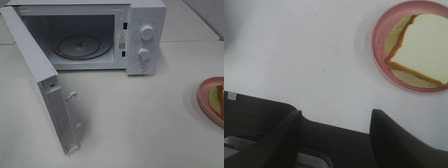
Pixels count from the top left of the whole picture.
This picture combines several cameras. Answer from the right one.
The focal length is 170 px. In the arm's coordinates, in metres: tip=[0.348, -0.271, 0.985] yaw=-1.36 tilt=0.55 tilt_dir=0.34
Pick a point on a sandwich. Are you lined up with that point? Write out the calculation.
Sandwich: at (421, 47)
Going straight down, the gripper lands at: (342, 114)
Error right in the image: about 0.153 m
Error up in the image: about 0.128 m
Image right, in the arm's axes = (cos(yaw), sin(yaw)) = (cos(-1.36), sin(-1.36)) = (0.209, -0.978)
Image up, in the arm's axes = (-sin(yaw), cos(yaw)) = (0.978, 0.209)
Move = error right * image right + error up * image up = 0.153 * (0.209, -0.978) + 0.128 * (0.978, 0.209) = (0.157, -0.123) m
Target = tip + move = (0.348, -0.271) + (0.157, -0.123) = (0.505, -0.394) m
Length of the move = sqrt(0.157^2 + (-0.123)^2) = 0.199 m
Lined up (within 0.02 m)? 0.199 >= 0.02, so no
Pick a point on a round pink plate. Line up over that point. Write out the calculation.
Round pink plate: at (378, 42)
Going straight down, the gripper lands at: (342, 114)
Error right in the image: about 0.081 m
Error up in the image: about 0.160 m
Image right, in the arm's axes = (cos(yaw), sin(yaw)) = (cos(-1.36), sin(-1.36)) = (0.209, -0.978)
Image up, in the arm's axes = (-sin(yaw), cos(yaw)) = (0.978, 0.209)
Move = error right * image right + error up * image up = 0.081 * (0.209, -0.978) + 0.160 * (0.978, 0.209) = (0.173, -0.046) m
Target = tip + move = (0.348, -0.271) + (0.173, -0.046) = (0.521, -0.317) m
Length of the move = sqrt(0.173^2 + (-0.046)^2) = 0.179 m
Lined up before the move (within 0.02 m)? 0.179 >= 0.02, so no
